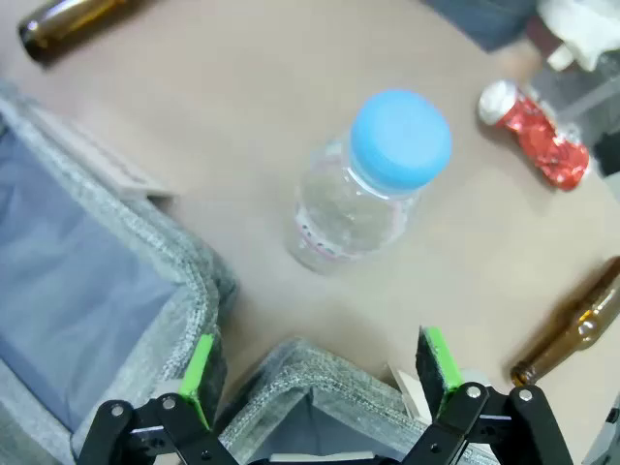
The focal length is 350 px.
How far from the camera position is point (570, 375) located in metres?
0.28

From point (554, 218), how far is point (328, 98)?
0.835 feet

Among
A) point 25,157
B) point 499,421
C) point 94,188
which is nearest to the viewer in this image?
point 499,421

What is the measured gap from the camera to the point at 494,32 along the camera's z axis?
0.33 metres

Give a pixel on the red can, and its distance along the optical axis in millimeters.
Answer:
(538,136), 256 millimeters

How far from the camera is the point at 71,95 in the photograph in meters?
0.24

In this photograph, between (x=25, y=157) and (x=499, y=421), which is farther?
(x=25, y=157)

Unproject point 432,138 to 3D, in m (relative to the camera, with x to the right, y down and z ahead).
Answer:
(0.037, -0.031, 0.098)

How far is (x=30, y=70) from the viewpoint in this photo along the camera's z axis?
0.791ft

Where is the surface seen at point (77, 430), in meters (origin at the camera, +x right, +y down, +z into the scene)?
(-0.185, 0.151, 0.204)

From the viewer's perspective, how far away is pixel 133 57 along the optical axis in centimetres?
25.9

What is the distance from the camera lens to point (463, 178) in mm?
287

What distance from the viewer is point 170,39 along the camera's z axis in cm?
26.6

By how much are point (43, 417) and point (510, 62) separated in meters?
0.58

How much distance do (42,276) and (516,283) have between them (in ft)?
1.32

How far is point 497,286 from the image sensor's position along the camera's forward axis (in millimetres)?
277

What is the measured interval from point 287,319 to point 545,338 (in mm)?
248
